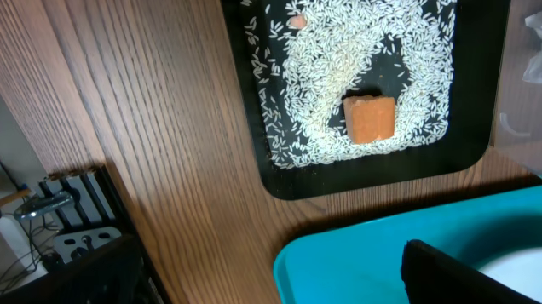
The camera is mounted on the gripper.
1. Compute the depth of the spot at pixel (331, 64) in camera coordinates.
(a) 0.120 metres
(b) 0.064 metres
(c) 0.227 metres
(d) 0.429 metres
(c) 0.227 metres
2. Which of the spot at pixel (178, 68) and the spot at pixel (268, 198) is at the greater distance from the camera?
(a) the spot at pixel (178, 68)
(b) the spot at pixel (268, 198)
(b) the spot at pixel (268, 198)
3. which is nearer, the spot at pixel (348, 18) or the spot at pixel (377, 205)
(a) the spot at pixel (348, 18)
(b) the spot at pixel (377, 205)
(a) the spot at pixel (348, 18)
